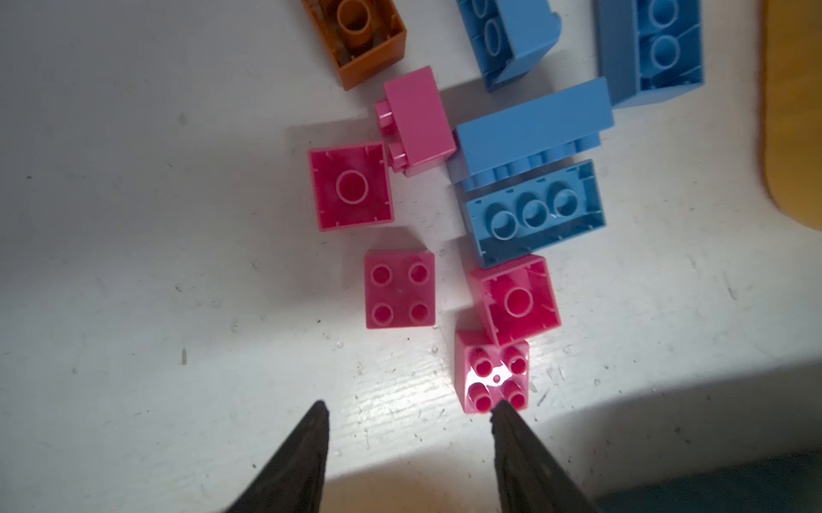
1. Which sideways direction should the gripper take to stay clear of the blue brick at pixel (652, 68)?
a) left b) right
a)
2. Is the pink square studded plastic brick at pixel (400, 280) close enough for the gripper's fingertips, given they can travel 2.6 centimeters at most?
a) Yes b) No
b)
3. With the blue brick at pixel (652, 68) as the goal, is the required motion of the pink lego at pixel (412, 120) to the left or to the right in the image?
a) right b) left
a)
